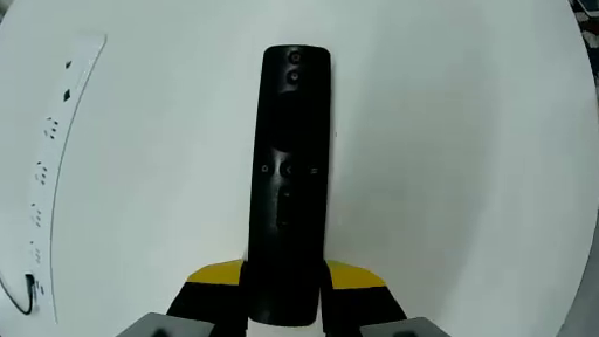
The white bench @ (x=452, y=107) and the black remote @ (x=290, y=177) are 117 millimeters apart.
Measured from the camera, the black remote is 109 millimeters away.
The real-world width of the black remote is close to 34 millimeters.
